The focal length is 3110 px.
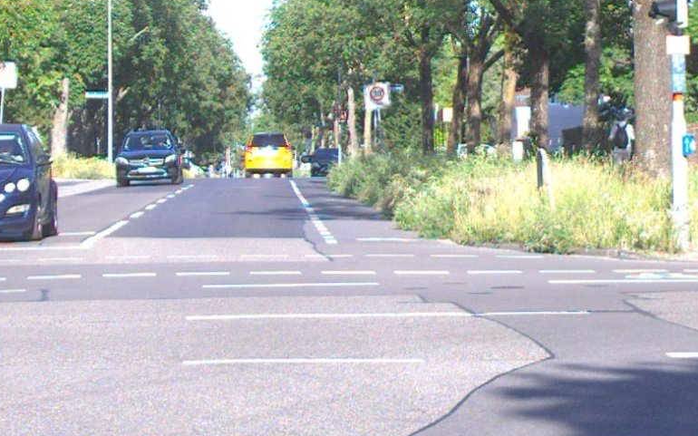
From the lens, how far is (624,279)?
2699cm

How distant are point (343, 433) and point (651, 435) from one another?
4.62ft

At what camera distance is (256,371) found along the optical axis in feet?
59.3

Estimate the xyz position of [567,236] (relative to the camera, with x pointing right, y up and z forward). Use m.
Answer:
(2.38, -0.20, 33.80)

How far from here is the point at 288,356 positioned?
19.1m

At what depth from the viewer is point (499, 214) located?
120 ft

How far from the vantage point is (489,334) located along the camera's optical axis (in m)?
20.7

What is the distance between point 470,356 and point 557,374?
1.53 m

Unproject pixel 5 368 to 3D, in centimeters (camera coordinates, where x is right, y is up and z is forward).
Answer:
(-203, -89, 1842)

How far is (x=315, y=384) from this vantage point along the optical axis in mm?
16836

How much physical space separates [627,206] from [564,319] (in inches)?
462

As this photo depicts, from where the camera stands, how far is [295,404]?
15684 millimetres

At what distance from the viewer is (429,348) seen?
19.8m

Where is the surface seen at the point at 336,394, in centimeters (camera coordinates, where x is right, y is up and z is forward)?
(-6, -91, 1616)

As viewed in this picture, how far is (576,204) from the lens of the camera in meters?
34.8
